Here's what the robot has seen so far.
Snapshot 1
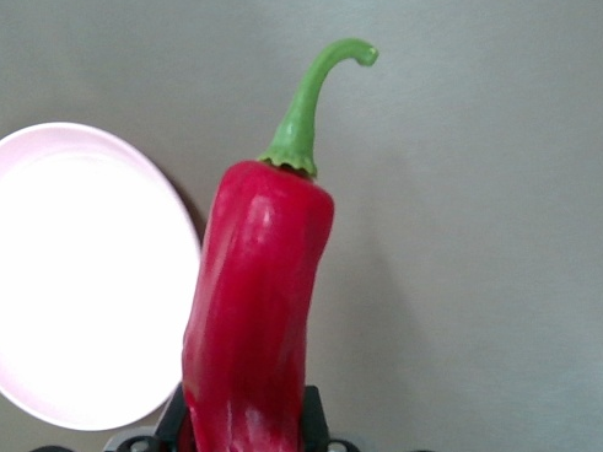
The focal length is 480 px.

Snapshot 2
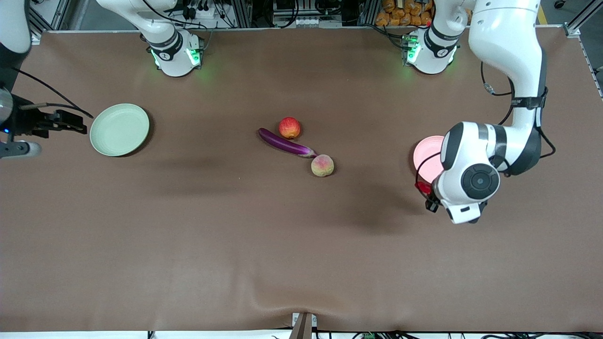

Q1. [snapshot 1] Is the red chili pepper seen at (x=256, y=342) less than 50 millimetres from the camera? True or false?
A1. False.

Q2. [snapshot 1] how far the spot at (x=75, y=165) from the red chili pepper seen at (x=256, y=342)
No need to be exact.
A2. About 244 millimetres.

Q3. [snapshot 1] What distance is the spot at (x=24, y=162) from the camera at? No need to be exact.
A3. About 307 millimetres.

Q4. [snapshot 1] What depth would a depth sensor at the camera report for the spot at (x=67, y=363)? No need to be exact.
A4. About 322 millimetres.

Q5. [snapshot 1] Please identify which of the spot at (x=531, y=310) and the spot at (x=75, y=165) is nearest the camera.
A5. The spot at (x=531, y=310).

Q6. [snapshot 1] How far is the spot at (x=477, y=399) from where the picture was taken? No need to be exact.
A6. About 267 millimetres.

